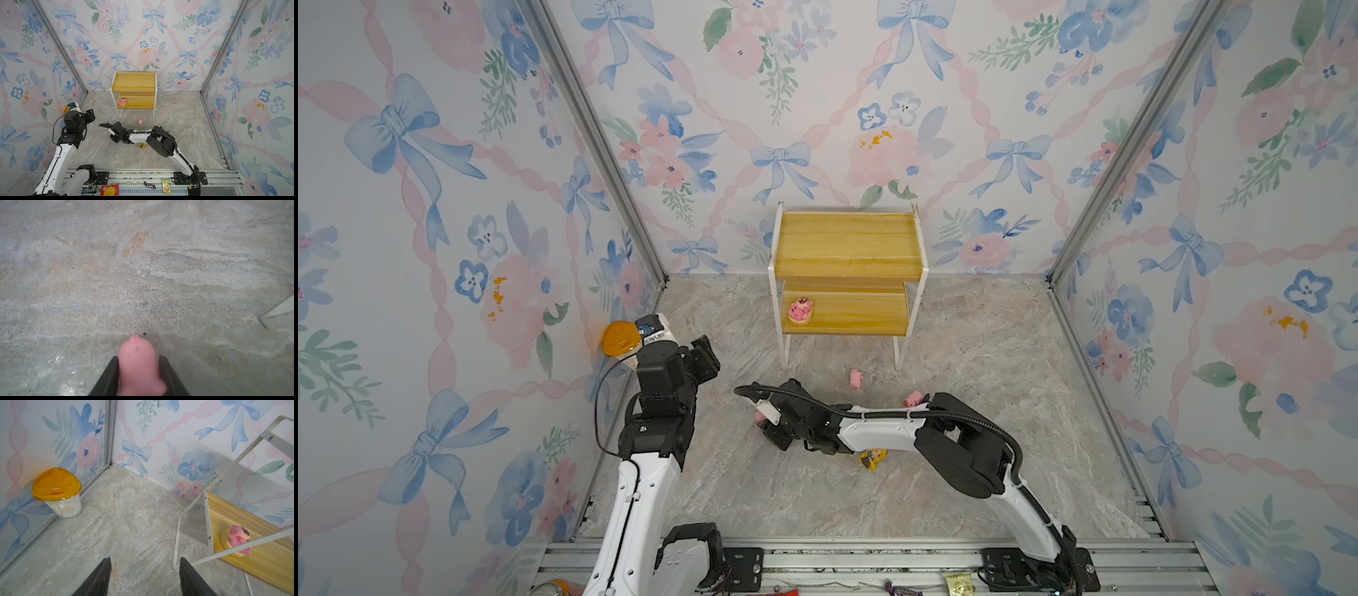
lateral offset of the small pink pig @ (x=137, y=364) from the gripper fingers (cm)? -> Best guess: 0.3cm left.
